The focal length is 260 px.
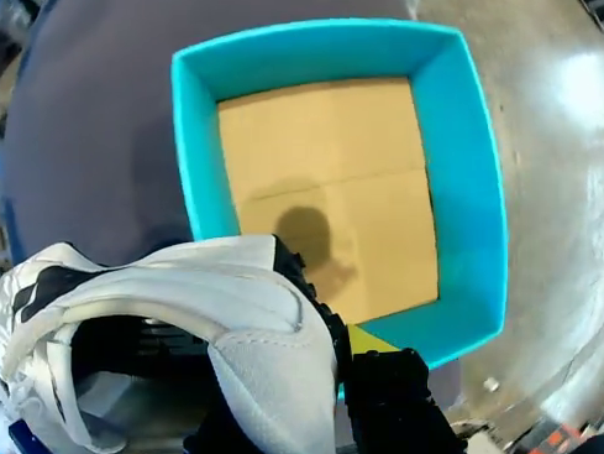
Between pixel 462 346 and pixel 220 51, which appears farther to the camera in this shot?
pixel 462 346

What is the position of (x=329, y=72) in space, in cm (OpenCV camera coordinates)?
(3.1, -19.9, 29.2)

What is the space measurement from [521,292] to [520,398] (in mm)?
1448

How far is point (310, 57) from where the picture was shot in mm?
247

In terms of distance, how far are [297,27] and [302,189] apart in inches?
7.92

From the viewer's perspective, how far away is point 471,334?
0.248 m

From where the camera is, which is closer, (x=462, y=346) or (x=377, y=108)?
(x=462, y=346)

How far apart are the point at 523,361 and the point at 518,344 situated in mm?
302

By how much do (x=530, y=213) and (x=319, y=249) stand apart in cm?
168.9

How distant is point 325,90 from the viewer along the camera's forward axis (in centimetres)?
32.1

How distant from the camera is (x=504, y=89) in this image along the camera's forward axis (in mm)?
1094

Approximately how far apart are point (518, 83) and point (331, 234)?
6.089 feet

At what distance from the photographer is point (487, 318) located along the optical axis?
0.817 feet

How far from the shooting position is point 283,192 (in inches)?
13.26

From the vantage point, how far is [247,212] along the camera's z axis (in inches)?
13.35

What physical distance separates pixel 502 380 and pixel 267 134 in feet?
7.865

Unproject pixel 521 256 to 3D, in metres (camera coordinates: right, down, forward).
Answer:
(1.419, 0.192, 1.238)

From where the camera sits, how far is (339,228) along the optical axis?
346mm

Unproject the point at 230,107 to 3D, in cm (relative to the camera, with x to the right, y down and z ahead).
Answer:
(-10.1, -16.3, 32.1)

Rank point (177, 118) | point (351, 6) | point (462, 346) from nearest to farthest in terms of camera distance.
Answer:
point (177, 118) < point (462, 346) < point (351, 6)

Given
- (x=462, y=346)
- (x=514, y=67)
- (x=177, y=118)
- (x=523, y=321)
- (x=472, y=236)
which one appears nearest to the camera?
(x=177, y=118)

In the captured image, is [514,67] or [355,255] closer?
[355,255]

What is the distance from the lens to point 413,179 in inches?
13.38
